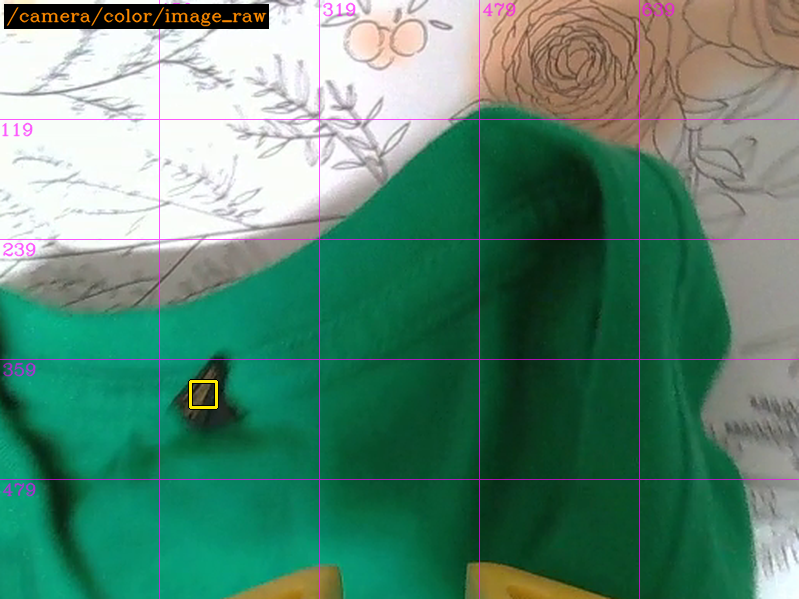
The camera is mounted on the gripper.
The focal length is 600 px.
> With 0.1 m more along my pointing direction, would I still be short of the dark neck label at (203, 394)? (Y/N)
N
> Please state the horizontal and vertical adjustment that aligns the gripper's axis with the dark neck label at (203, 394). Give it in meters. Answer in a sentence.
The lateral and vertical move bringing the gripper in line with the dark neck label at (203, 394) is 0.044 m left and 0.009 m up.
